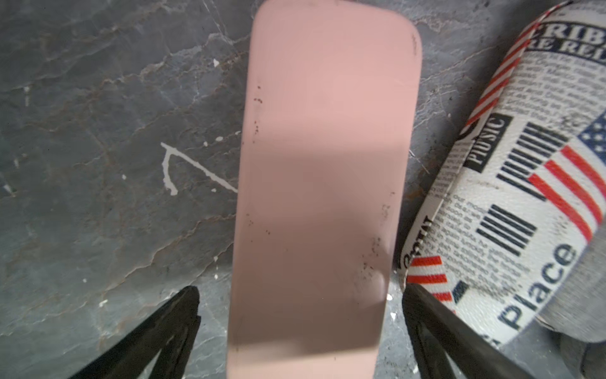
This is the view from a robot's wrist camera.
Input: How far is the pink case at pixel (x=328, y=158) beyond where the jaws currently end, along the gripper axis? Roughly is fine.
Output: 14 millimetres
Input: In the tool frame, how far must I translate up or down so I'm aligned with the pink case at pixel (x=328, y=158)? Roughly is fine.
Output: up 59 millimetres
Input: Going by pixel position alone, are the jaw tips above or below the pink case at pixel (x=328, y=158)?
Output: below
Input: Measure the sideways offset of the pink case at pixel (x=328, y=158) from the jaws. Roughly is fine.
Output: right 10 millimetres
